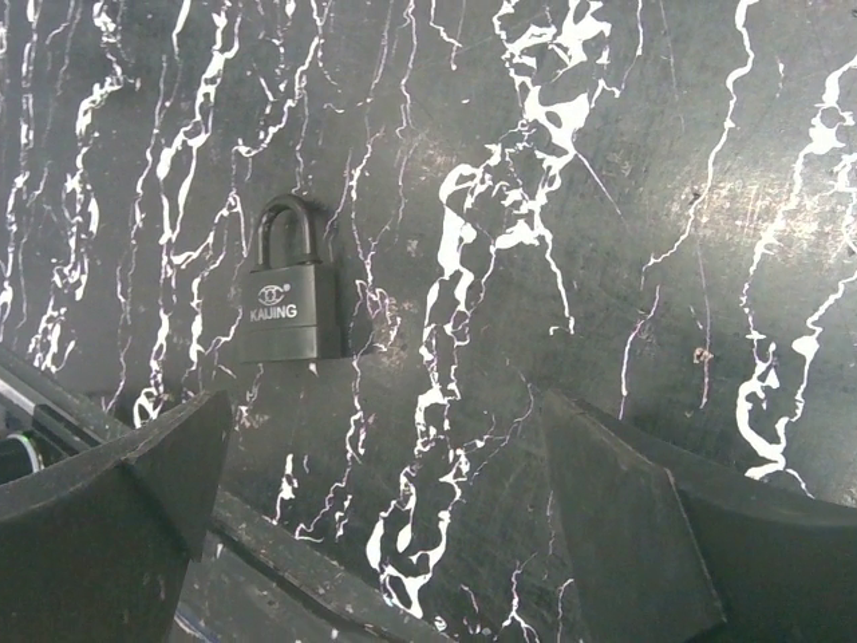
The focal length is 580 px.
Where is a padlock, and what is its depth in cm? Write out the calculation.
Position in the image: (287, 327)
Endpoints: (283, 196), (291, 359)
Apparent size = √((291 − 283)² + (359 − 196)²) = 163 px
Physical size ≈ 8.8 cm
Depth = focal length × physical size ÷ apparent size = 580 × 8.8 ÷ 163 = 31.3 cm
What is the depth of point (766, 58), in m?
0.199
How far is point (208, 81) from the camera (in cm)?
35.3
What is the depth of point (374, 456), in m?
0.295
